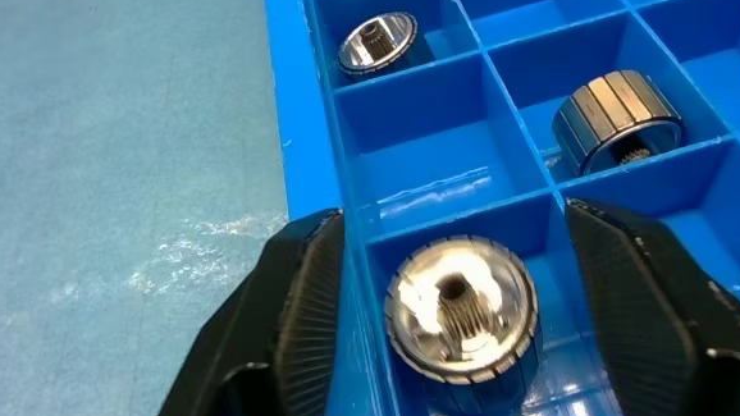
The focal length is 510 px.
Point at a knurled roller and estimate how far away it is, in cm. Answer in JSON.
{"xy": [617, 120], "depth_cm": 13.2}
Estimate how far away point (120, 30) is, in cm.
25.0
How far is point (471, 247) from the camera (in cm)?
11.3
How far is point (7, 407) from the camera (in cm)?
14.9
